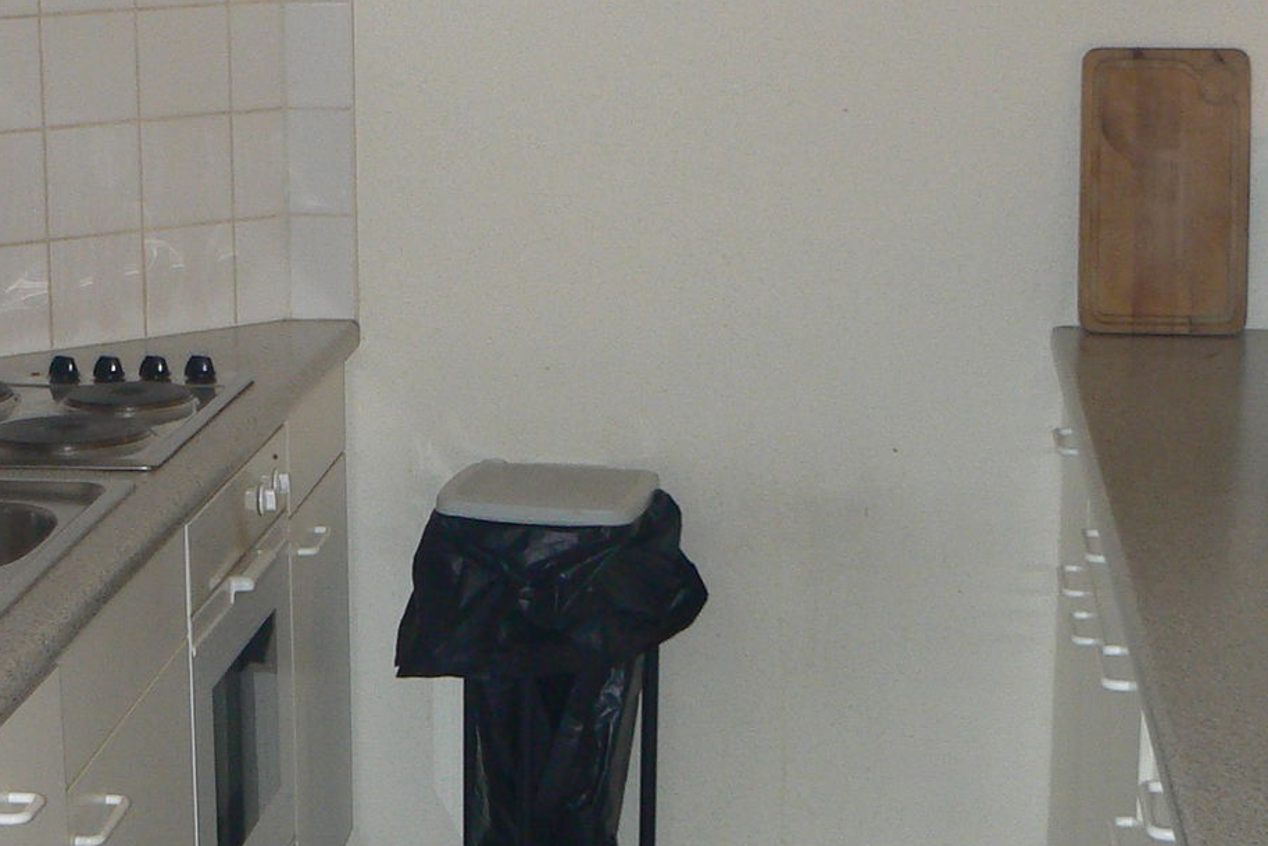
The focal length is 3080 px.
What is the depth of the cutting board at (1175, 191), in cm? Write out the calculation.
Endpoints: (1166, 47), (1162, 335)
Physical span ≈ 38.9 cm
Span in pixels = sqrt((1166 - 1162)^2 + (335 - 47)^2) = 288 px
Distance from the camera = focal length * physical span / span in pixels = 3080 * 38.9 / 288 = 416.0 cm
